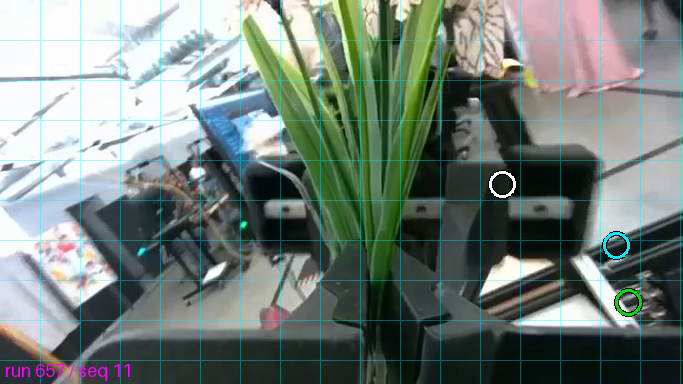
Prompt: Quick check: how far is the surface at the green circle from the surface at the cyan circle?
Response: Around 0.09 meters

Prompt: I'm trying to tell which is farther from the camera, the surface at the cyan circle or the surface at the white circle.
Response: The surface at the cyan circle

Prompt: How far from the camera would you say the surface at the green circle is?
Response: Around 0.56 meters

